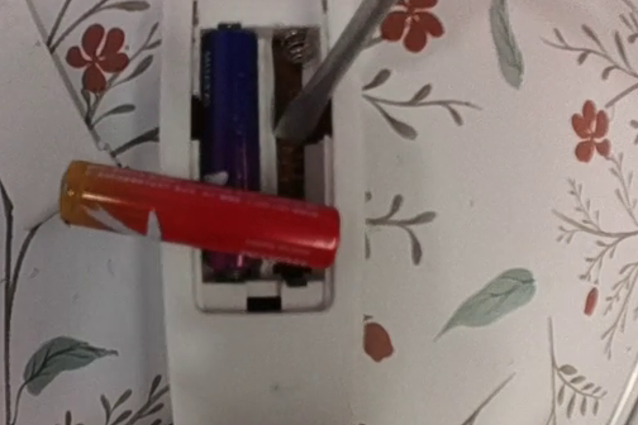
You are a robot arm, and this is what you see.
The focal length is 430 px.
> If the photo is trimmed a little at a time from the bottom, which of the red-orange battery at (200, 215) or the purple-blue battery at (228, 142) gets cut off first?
the red-orange battery
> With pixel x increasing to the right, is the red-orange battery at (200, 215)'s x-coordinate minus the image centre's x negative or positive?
negative
